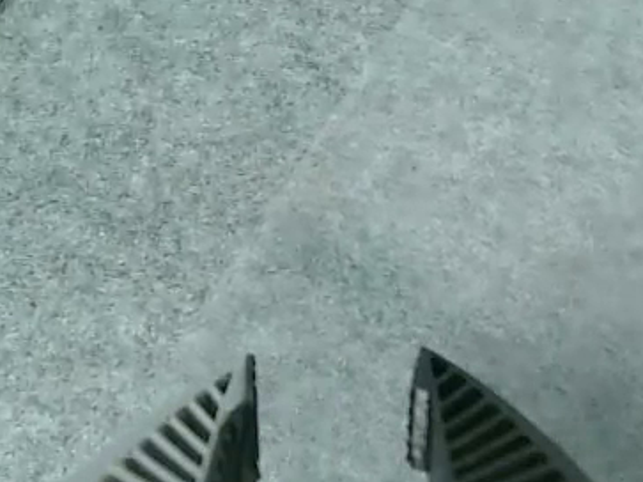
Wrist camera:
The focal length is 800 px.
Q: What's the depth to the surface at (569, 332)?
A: 272 mm
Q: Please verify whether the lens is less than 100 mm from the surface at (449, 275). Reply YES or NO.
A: NO
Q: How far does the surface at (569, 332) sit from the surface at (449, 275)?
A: 45 mm
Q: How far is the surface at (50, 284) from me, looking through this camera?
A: 286 mm
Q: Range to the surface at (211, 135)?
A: 300 mm
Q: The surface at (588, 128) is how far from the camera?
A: 293 mm
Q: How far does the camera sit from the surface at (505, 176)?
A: 289 mm
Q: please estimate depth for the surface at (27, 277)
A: 288 mm
